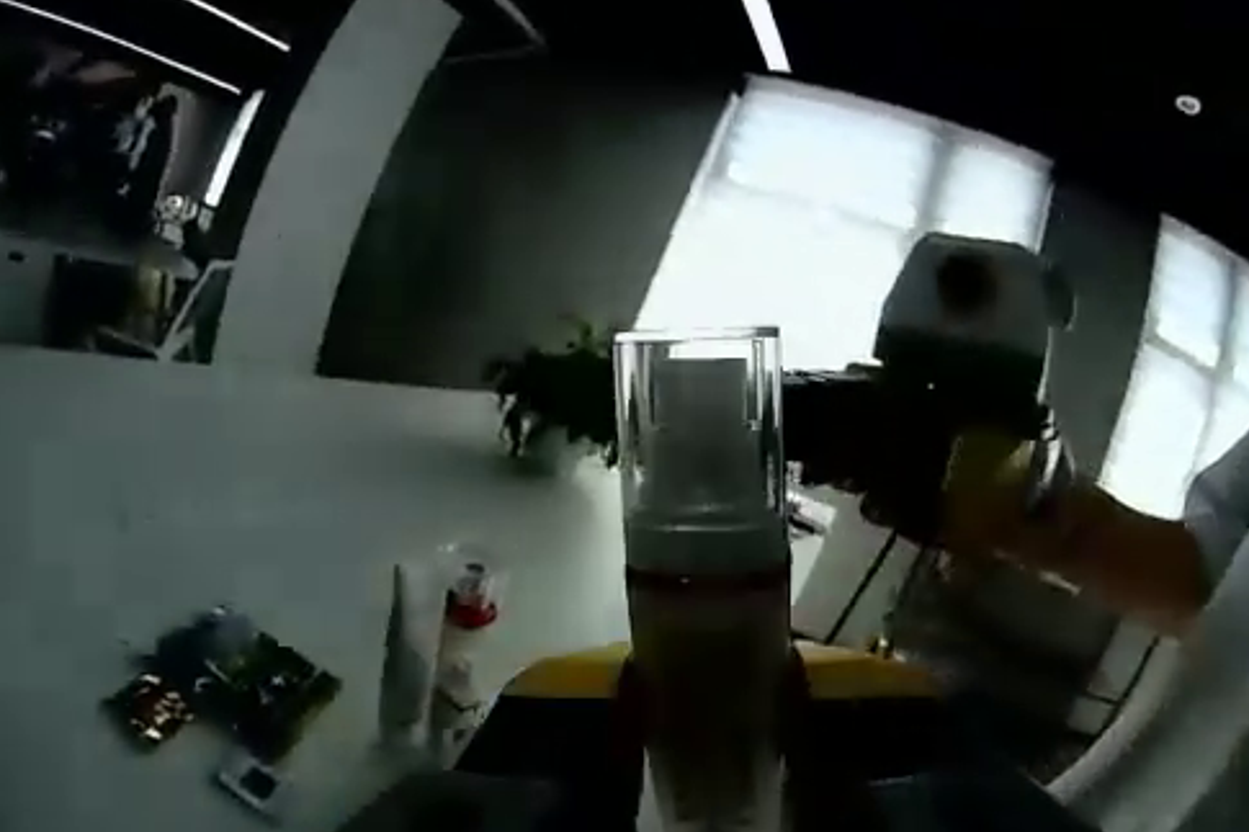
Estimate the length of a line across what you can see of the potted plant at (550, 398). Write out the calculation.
Real size ≈ 25.5 cm
Opposite edges: (548, 350), (554, 468)
Size in pixels = sqrt((554 - 548)^2 + (468 - 350)^2) = 118 px
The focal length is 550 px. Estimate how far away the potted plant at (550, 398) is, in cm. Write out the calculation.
Distance = focal length * real size / size in pixels = 550 * 25.5 / 118 = 118.9 cm
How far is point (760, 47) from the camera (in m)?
2.178
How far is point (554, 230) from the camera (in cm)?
288.3
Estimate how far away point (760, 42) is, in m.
2.114
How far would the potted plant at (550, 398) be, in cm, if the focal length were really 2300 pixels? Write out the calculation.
Distance = focal length * real size / size in pixels = 2300 * 25.5 / 118 = 497.0 cm
